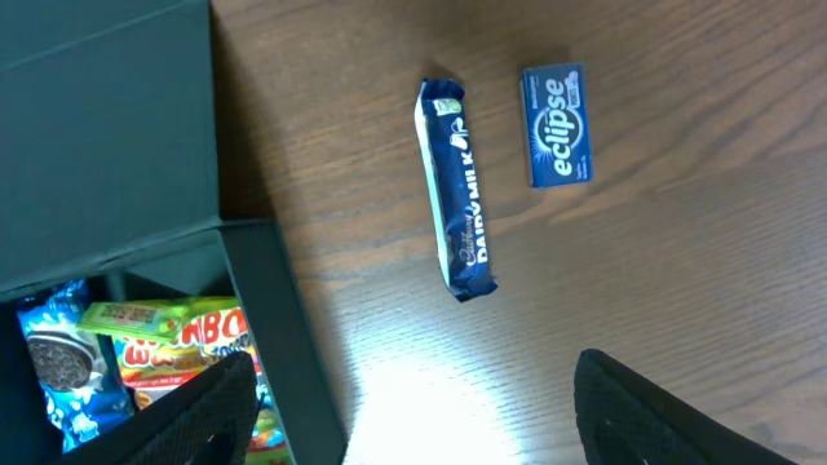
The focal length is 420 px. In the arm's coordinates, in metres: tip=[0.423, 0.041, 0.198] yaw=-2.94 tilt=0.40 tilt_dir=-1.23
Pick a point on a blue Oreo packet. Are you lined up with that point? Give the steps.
Blue Oreo packet: pixel (87, 395)
Going straight down, the gripper lands at: (427, 269)
Error right in the picture: about -0.229 m
Error up in the picture: about -0.085 m
Picture right, in the arm's axes = (cos(yaw), sin(yaw)) = (cos(-2.94), sin(-2.94)) = (-0.980, -0.200)
Picture up, in the arm's axes = (-sin(yaw), cos(yaw)) = (0.200, -0.980)
Move = error right * picture right + error up * picture up = -0.229 * (-0.980, -0.200) + (-0.085) * (0.200, -0.980) = (0.207, 0.129) m
New position = tip + move = (0.423, 0.041) + (0.207, 0.129) = (0.630, 0.170) m
Distance to move = sqrt(0.207^2 + 0.129^2) = 0.244 m
Lined up (within 0.02 m)? 0.244 >= 0.02, so no
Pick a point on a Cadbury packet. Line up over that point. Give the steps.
Cadbury packet: pixel (437, 115)
Going straight down, the gripper lands at: (427, 269)
Error right in the picture: about 0.007 m
Error up in the picture: about 0.103 m
Picture right, in the arm's axes = (cos(yaw), sin(yaw)) = (cos(-2.94), sin(-2.94)) = (-0.980, -0.200)
Picture up, in the arm's axes = (-sin(yaw), cos(yaw)) = (0.200, -0.980)
Move = error right * picture right + error up * picture up = 0.007 * (-0.980, -0.200) + 0.103 * (0.200, -0.980) = (0.014, -0.102) m
New position = tip + move = (0.423, 0.041) + (0.014, -0.102) = (0.437, -0.061) m
Distance to move = sqrt(0.014^2 + (-0.102)^2) = 0.103 m
Lined up before the move (within 0.02 m)? 0.103 >= 0.02, so no
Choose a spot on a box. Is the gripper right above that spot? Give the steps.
Box: pixel (552, 84)
Going straight down, the gripper lands at: (427, 269)
Error right in the picture: about 0.079 m
Error up in the picture: about 0.123 m
Picture right, in the arm's axes = (cos(yaw), sin(yaw)) = (cos(-2.94), sin(-2.94)) = (-0.980, -0.200)
Picture up, in the arm's axes = (-sin(yaw), cos(yaw)) = (0.200, -0.980)
Move = error right * picture right + error up * picture up = 0.079 * (-0.980, -0.200) + 0.123 * (0.200, -0.980) = (-0.053, -0.136) m
New position = tip + move = (0.423, 0.041) + (-0.053, -0.136) = (0.370, -0.095) m
Distance to move = sqrt((-0.053)^2 + (-0.136)^2) = 0.146 m
Lined up (within 0.02 m)? 0.146 >= 0.02, so no
